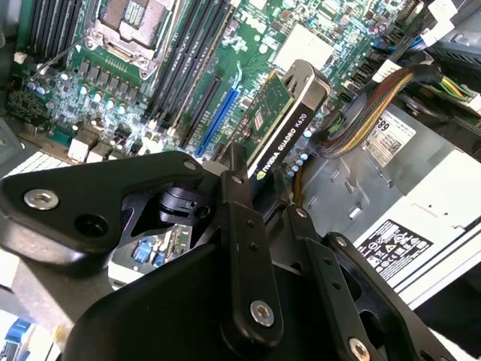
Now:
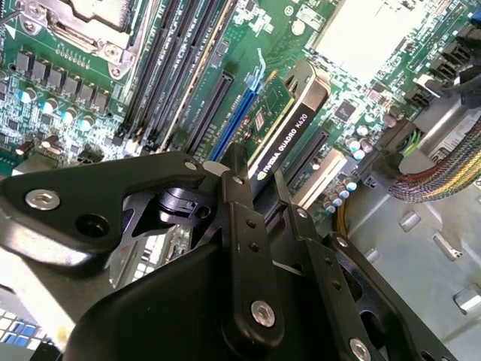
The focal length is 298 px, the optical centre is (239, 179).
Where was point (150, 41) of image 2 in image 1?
[167, 55]
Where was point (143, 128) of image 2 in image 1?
[160, 112]
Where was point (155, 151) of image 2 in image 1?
[167, 129]
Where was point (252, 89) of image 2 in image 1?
[233, 87]
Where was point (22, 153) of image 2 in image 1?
[76, 128]
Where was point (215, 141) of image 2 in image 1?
[209, 122]
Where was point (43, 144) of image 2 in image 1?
[91, 122]
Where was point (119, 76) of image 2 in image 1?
[145, 77]
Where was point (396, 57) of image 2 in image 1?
[328, 68]
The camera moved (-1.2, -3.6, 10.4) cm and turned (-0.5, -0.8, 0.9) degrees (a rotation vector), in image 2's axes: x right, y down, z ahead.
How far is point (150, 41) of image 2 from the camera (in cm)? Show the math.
Same point in image 1: (167, 55)
Lens distortion: small
Corrected for the turn = (167, 55) rotated by (0.5, 0.8, -0.9) degrees = (169, 53)
Shift in x = 169 - 150 = 19 px
Pixels from centre = 169 - 239 = -70 px
Depth = (focal length * move right - pixels from centre * move ahead) / shift = (298 * (-1.2) - (-70) * 10.4) / 19 = (-357.6 - (-728)) / 19 = 370.4 / 19 = 19.5 cm
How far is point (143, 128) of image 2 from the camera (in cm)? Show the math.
Same point in image 1: (160, 112)
Lens distortion: small
Corrected for the turn = (160, 112) rotated by (0.5, 0.8, -0.9) degrees = (163, 111)
Shift in x = 163 - 143 = 20 px
Pixels from centre = 163 - 239 = -76 px
Depth = (focal length * move right - pixels from centre * move ahead) / shift = (298 * (-1.2) - (-76) * 10.4) / 20 = (-357.6 - (-790.4)) / 20 = 432.8 / 20 = 21.6 cm
